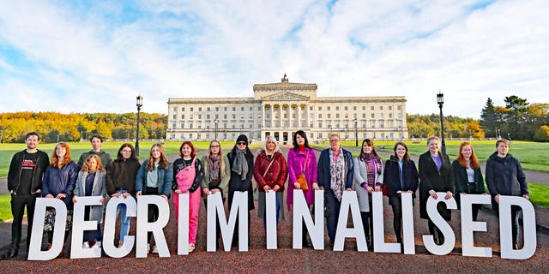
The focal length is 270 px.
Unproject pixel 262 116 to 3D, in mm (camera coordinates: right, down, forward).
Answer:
(-3373, -6121, 78750)

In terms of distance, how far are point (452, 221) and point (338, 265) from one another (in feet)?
12.0

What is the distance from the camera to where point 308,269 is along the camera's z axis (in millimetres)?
3871

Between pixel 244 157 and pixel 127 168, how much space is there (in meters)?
2.02

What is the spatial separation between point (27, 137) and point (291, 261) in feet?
15.1

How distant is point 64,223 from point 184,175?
1971 millimetres

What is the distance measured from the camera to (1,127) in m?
62.7

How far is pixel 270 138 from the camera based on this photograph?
16.3 ft

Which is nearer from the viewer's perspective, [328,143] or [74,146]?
[74,146]

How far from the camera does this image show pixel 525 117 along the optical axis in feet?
206

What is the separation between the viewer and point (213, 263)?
13.4 feet

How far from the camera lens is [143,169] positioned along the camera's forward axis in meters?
4.67

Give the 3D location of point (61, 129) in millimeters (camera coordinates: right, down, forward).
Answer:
(-56221, -1923, 71312)

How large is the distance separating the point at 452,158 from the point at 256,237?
2211cm

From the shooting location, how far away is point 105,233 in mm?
4395

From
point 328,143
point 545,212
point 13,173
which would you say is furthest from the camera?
point 328,143

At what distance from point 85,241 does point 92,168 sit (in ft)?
4.10

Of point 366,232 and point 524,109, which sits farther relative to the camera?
point 524,109

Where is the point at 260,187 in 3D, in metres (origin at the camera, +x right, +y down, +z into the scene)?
(-0.26, 0.92, 4.89)

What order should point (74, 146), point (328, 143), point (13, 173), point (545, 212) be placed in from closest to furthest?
point (13, 173), point (545, 212), point (74, 146), point (328, 143)

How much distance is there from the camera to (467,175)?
15.5 ft

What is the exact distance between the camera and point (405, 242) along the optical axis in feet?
14.6

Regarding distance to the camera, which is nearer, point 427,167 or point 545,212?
point 427,167
